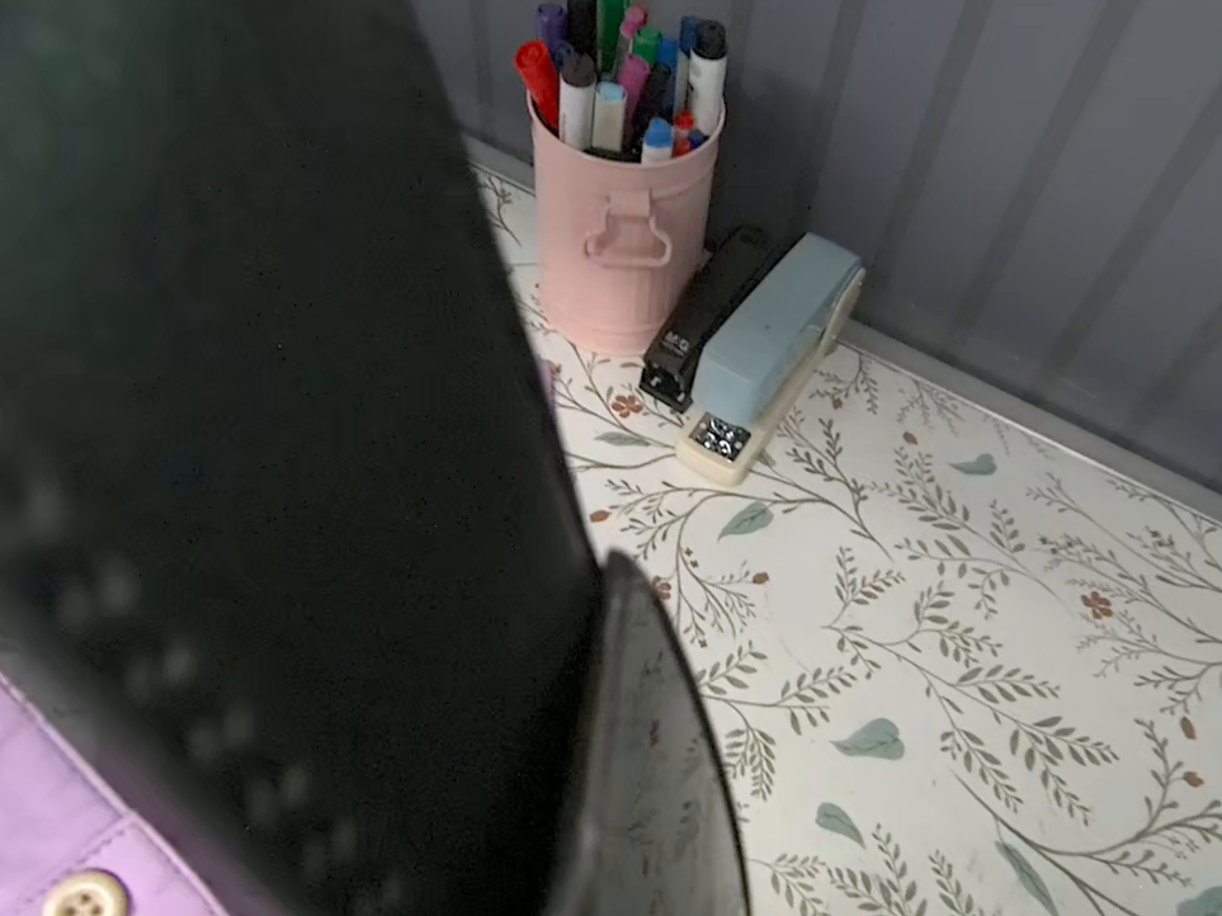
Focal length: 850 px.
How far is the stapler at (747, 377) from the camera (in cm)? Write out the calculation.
Actual size: about 14.2 cm
Opposite edges: (689, 467), (834, 244)
Size in the image = sqrt((834 - 689)^2 + (467 - 244)^2) = 266 px
Depth = focal length * actual size / size in the image = 850 * 14.2 / 266 = 45.4 cm
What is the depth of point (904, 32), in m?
0.407
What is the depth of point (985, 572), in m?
0.432
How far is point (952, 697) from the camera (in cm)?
39.6
